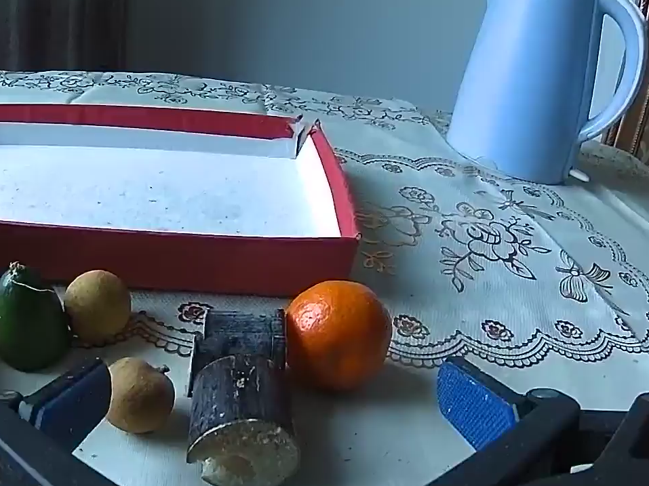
A crop window is centered on the orange at x=338, y=323. To re-center it on the yellow-green fruit at x=96, y=299, which way should it slide, right or left?
left
If the yellow-green fruit at x=96, y=299 were shoved straight away from the orange at x=338, y=323, which way would it slide in the camera's view, left or right?
left
If you stood in front of the camera, facing it, which way, right or left, would you turn your head to look straight at the dark green fruit at x=28, y=314?
right
